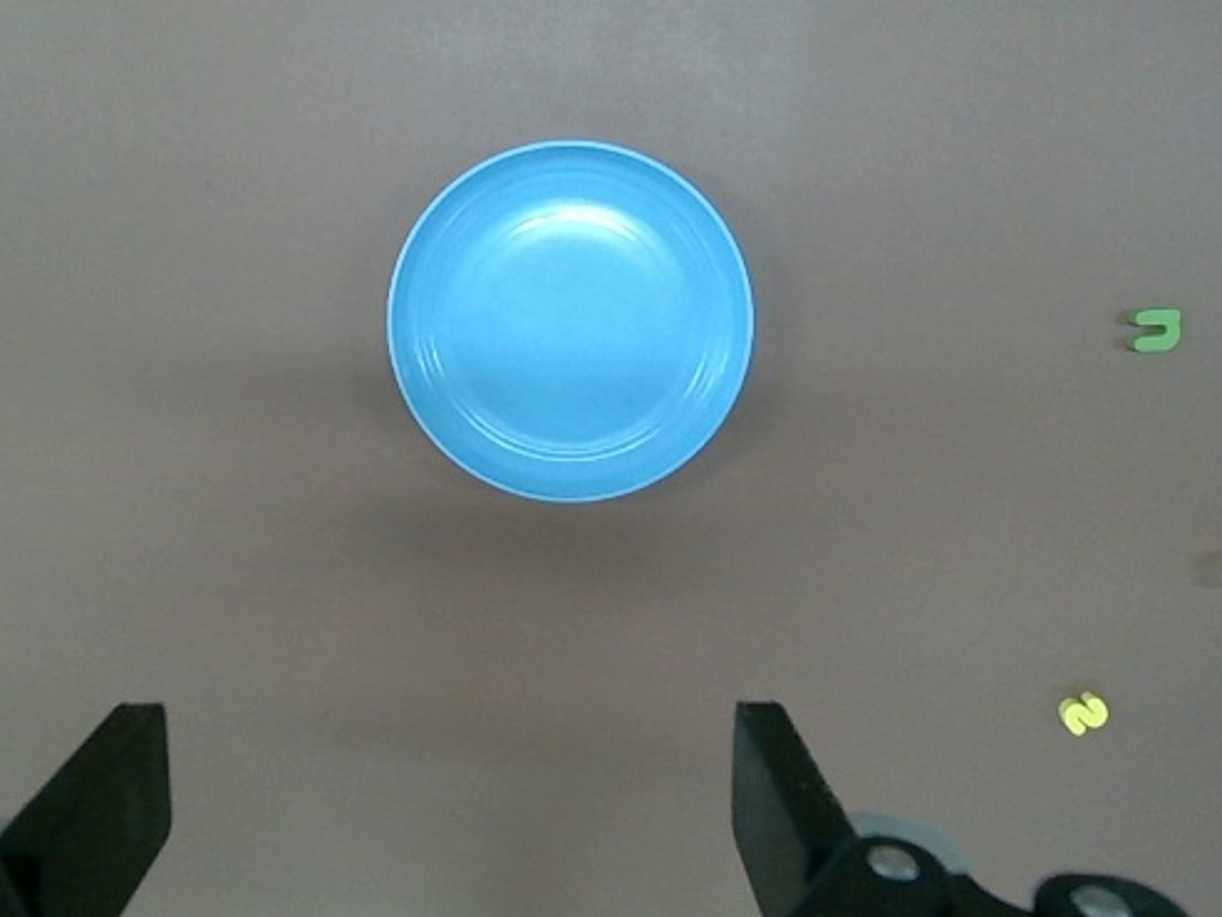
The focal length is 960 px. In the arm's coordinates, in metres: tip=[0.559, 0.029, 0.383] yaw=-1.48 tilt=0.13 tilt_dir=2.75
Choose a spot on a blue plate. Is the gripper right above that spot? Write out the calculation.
Blue plate: pixel (568, 288)
Spot straight below the gripper: (537, 330)
Error right in the picture ≈ 0.018 m
Error up in the picture ≈ 0.022 m
Picture right, in the arm's axes = (cos(yaw), sin(yaw)) = (cos(-1.48), sin(-1.48)) = (0.091, -0.996)
Picture up, in the arm's axes = (-sin(yaw), cos(yaw)) = (0.996, 0.091)
Move = error right * picture right + error up * picture up = 0.018 * (0.091, -0.996) + 0.022 * (0.996, 0.091) = (0.024, -0.016) m
Goal = tip + move = (0.559, 0.029) + (0.024, -0.016) = (0.583, 0.013) m
Distance to move = sqrt(0.024^2 + (-0.016)^2) = 0.029 m
Lined up (within 0.02 m)? 0.029 >= 0.02, so no
